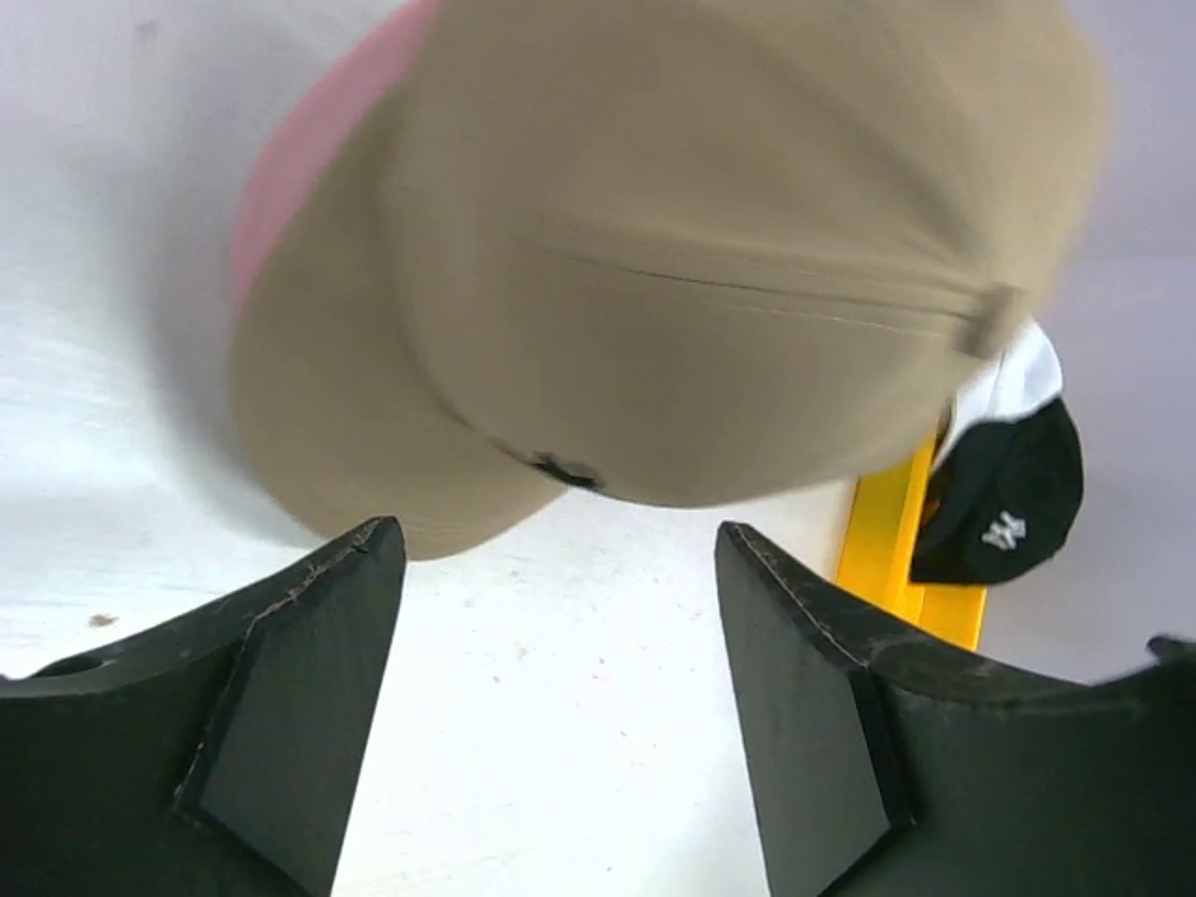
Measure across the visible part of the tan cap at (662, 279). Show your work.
True size ≈ 20.7 cm
Endpoints: (256, 279), (1049, 279)
Size in the image = 1049 - 256 = 793 px
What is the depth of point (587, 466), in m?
0.20
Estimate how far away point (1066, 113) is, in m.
0.15
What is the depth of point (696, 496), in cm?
18.7
